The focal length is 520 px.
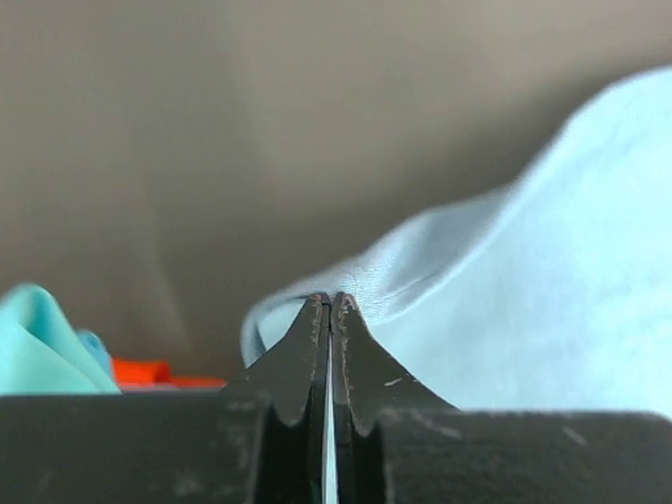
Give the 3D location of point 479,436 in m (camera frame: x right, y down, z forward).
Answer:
(0.009, 0.012, 0.033)

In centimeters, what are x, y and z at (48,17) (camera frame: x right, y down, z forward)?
(-14.3, -11.6, 24.8)

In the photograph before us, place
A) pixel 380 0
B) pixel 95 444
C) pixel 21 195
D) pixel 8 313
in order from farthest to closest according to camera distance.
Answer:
pixel 380 0 > pixel 21 195 > pixel 8 313 > pixel 95 444

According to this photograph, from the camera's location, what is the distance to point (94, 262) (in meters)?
0.248

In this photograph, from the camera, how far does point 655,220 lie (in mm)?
291

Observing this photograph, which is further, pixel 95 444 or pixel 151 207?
pixel 151 207

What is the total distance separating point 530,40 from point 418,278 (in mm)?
151

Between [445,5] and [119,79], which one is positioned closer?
[119,79]

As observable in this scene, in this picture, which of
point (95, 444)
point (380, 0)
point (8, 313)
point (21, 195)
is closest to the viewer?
point (95, 444)

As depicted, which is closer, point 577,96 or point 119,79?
point 119,79

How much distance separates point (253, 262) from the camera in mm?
259

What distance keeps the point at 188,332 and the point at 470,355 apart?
0.144 meters

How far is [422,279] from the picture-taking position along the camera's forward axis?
265 millimetres

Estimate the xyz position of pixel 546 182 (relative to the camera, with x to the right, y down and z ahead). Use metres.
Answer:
(0.115, -0.038, 0.281)

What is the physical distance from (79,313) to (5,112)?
0.342ft

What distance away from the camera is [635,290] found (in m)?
0.286

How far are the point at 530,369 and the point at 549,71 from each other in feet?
0.543

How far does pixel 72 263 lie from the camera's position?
24.6 centimetres

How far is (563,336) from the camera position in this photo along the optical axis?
278mm

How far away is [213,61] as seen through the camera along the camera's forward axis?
26.0 centimetres

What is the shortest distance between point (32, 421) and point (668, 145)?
1.117ft

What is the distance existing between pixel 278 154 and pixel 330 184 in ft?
0.102

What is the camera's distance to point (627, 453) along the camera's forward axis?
0.105ft
